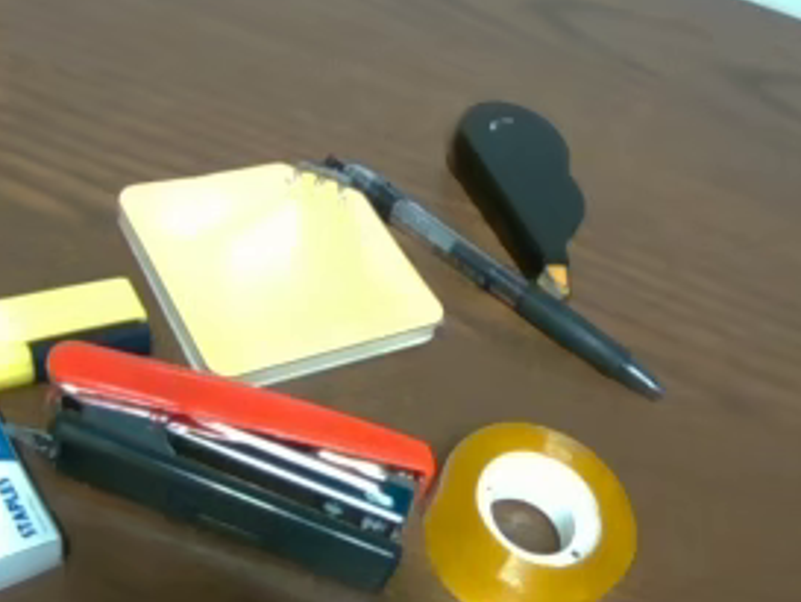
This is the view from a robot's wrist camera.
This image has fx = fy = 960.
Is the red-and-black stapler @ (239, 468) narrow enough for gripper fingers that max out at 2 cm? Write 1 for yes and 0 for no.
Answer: 0
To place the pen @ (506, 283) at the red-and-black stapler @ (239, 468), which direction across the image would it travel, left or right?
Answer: Left
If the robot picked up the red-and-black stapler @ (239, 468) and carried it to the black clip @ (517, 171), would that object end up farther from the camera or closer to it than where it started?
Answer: Farther
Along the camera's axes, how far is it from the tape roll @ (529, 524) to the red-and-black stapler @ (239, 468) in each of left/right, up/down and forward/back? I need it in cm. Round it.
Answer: 8 cm left; 2 cm up; 3 cm back
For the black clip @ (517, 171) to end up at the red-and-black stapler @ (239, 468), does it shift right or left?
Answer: Left
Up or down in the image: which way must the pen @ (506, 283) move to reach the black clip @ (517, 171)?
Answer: Up
